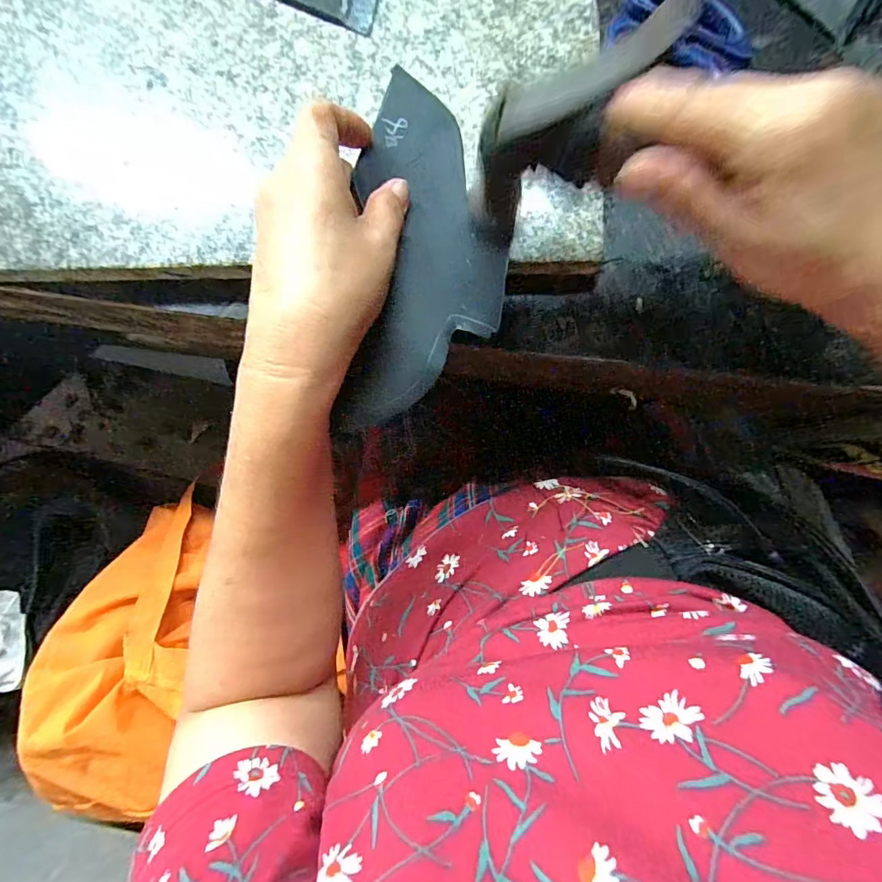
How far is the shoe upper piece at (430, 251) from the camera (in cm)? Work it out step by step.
Edges: (400, 66), (372, 427)
True span ≈ 19.3 cm
Span in pixels = √((400 − 372)² + (427 − 66)²) = 362 px
Focal length ≈ 460 px
Distance = focal length × true span ÷ span in pixels = 460 × 19.3 ÷ 362 = 24.5 cm
